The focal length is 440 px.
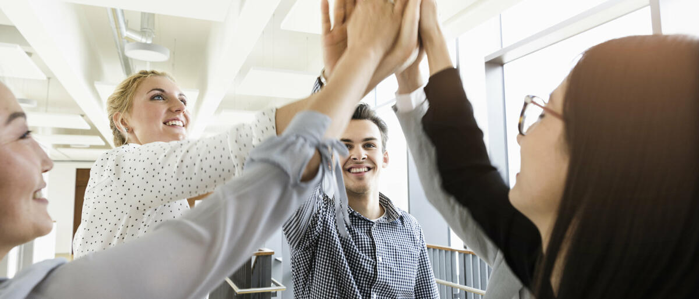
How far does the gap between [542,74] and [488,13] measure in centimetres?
67

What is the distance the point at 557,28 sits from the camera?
3141mm

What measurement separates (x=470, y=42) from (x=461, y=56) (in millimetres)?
161

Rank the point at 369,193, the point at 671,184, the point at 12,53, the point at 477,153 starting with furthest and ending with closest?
1. the point at 12,53
2. the point at 369,193
3. the point at 477,153
4. the point at 671,184

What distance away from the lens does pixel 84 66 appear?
550 cm

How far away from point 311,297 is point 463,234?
0.60m

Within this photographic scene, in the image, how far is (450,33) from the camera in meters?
4.04

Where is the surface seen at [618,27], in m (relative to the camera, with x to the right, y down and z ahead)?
(1.81, -0.82, 2.94)

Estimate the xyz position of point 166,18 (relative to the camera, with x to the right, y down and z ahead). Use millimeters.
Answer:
(-2485, -1787, 5965)

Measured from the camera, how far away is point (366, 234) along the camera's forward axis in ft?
5.08

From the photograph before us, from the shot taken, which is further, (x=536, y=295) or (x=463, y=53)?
(x=463, y=53)

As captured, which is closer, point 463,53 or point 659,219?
point 659,219

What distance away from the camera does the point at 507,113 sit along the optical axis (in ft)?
13.7

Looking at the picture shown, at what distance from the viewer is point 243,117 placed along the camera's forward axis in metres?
7.54

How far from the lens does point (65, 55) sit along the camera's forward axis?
4.37 m

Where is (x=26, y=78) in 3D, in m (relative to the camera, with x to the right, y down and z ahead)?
(-4.16, -0.92, 5.65)

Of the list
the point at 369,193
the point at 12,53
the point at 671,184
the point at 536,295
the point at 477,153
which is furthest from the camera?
the point at 12,53

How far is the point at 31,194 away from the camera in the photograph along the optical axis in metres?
0.57

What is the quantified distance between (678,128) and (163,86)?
1.35m

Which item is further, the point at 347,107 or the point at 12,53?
the point at 12,53

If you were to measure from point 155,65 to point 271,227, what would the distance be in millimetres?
8227

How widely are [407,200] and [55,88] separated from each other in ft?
23.5

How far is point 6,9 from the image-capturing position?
324cm
